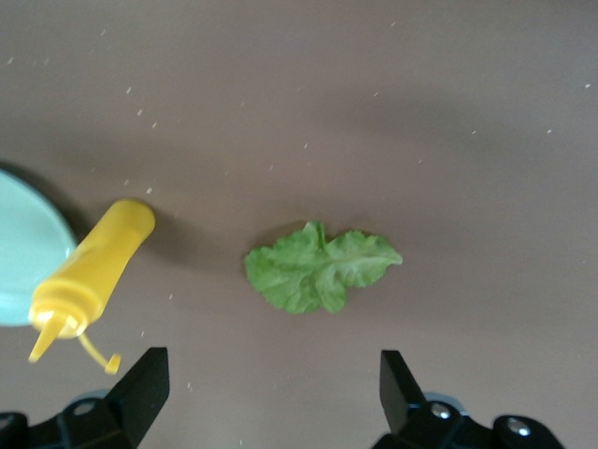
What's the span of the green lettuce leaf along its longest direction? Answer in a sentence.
The longest side of the green lettuce leaf is approximately 15.2 centimetres.

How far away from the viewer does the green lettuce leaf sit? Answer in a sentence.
In this image, the depth of the green lettuce leaf is roughly 40.6 centimetres.

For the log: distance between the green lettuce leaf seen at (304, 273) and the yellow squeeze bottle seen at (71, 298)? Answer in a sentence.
Measured in 3D, the distance from the green lettuce leaf seen at (304, 273) to the yellow squeeze bottle seen at (71, 298) is 22.6 centimetres.

